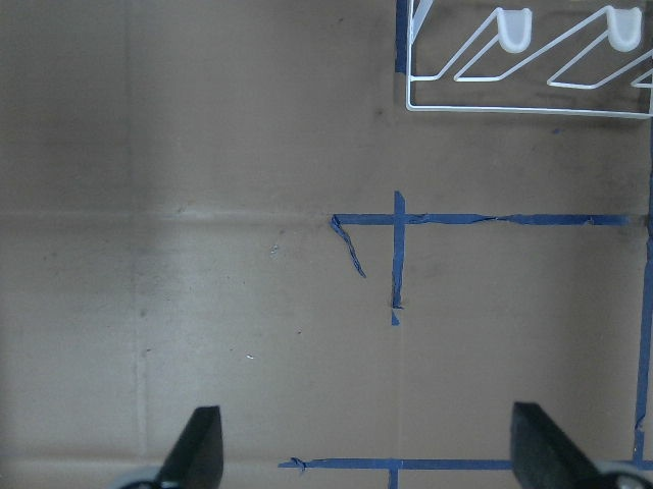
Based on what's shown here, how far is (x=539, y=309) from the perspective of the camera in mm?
453

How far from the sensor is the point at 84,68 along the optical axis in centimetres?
44.1

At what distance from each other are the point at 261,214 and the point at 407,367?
203 mm

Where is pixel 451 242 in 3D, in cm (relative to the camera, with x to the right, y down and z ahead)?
(11.6, -0.2, 44.9)

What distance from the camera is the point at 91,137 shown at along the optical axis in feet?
1.461

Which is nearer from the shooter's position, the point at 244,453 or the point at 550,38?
the point at 550,38

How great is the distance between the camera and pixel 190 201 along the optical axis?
0.449 meters

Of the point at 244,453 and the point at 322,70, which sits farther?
the point at 244,453

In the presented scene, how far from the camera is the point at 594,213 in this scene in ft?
1.463

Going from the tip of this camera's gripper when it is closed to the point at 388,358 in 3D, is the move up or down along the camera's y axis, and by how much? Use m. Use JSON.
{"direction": "down", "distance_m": 0.052}

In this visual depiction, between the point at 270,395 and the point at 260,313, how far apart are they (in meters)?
0.082

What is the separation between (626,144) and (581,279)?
13.3cm

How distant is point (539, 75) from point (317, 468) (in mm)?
429

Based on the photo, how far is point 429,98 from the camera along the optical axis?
1.439 ft

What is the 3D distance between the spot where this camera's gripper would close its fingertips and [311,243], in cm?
29.8

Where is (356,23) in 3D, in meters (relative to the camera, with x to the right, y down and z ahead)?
(0.026, -0.203, 0.435)

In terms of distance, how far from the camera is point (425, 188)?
446 millimetres

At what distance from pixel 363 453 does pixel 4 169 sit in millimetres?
441

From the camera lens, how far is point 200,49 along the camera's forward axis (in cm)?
43.8

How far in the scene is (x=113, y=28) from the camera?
0.438 meters

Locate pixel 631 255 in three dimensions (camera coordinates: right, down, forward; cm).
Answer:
(28.7, 1.0, 44.8)

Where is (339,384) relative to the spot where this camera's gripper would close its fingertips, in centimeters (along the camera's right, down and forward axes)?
(-0.1, 7.9, 30.1)

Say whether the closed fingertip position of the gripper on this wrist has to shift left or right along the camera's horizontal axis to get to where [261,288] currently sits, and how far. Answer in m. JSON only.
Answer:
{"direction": "left", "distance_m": 0.076}

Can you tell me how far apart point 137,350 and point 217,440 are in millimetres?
356
